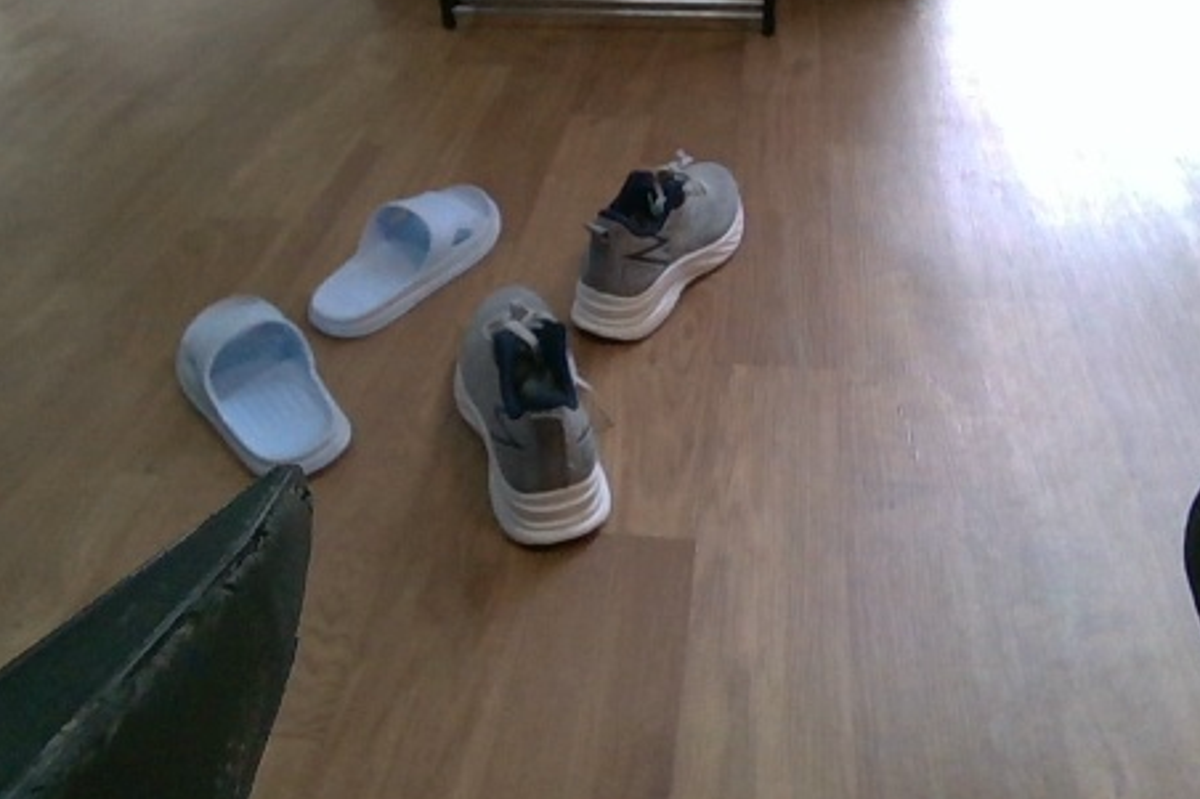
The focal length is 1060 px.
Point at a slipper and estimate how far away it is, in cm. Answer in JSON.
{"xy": [426, 240], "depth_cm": 100.9}
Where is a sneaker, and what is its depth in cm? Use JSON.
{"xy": [513, 386], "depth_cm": 73.5}
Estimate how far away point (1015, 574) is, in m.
0.71
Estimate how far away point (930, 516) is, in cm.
75.6
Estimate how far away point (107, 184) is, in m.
1.20
